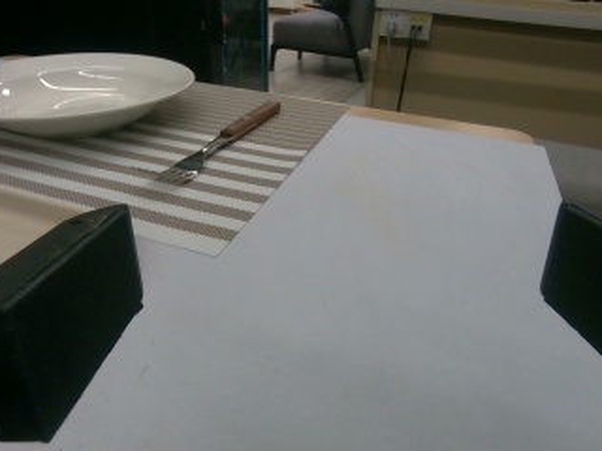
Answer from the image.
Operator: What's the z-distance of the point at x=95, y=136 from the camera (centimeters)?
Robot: 35.5 cm
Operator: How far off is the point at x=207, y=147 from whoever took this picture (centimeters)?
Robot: 33.8 cm
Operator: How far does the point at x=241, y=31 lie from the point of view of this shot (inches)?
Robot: 71.3 in
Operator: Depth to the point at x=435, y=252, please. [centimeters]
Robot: 23.1 cm
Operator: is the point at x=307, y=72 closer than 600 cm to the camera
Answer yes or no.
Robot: yes
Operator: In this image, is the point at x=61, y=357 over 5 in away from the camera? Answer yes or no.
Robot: no
